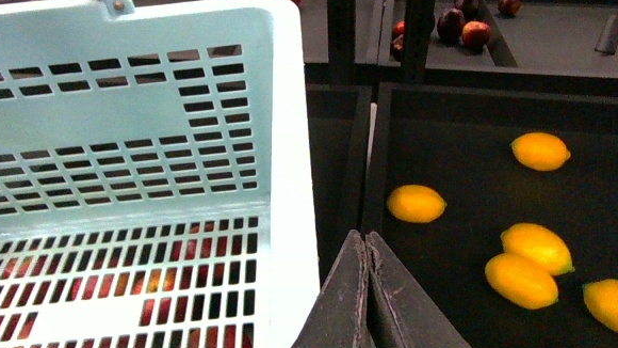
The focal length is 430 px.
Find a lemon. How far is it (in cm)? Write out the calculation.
Location: (540, 152)
Endpoints: (540, 132), (540, 171)
Size in the image = 171 - 132 = 39 px
Real size: about 6.9 cm
Distance from the camera = focal length * real size / size in the image = 430 * 6.9 / 39 = 76.1 cm
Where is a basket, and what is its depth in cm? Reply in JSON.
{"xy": [148, 104], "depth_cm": 33.0}
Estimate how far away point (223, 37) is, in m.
0.303
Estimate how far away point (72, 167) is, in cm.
36.8
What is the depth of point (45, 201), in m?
0.384
